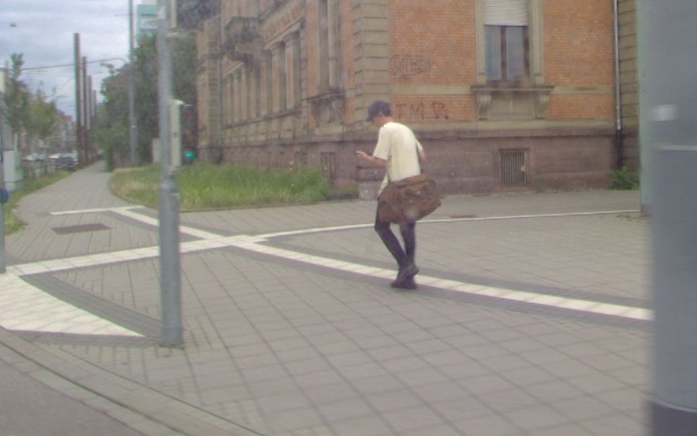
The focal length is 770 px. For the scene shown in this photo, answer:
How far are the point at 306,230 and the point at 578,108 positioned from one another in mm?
9925

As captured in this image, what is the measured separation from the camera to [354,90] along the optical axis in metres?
18.1

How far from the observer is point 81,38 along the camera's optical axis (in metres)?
75.8

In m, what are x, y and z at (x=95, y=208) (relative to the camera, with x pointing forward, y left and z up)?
(18.28, 5.85, 0.24)

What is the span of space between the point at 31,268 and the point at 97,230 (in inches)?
146

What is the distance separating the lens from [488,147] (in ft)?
60.5

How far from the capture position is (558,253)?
906 cm

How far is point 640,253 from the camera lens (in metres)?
9.02

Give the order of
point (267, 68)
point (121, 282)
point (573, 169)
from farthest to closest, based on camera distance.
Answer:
point (267, 68)
point (573, 169)
point (121, 282)

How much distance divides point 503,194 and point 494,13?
4293 mm

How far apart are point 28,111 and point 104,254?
110ft

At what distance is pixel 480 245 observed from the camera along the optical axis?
997 cm

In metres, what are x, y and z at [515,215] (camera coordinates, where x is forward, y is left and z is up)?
(14.62, -3.20, 0.06)

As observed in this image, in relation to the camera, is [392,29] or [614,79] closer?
[392,29]

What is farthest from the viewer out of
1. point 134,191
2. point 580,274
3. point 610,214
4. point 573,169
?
point 134,191

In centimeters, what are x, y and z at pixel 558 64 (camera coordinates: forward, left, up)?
(1886, -526, 368)

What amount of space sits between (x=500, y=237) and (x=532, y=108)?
886 centimetres

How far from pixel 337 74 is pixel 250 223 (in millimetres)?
7630

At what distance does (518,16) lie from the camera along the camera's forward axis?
18675 mm

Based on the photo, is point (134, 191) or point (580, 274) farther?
point (134, 191)

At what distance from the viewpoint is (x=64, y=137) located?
188 ft

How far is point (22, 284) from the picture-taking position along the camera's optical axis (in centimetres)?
897

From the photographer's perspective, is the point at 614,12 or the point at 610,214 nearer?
the point at 610,214
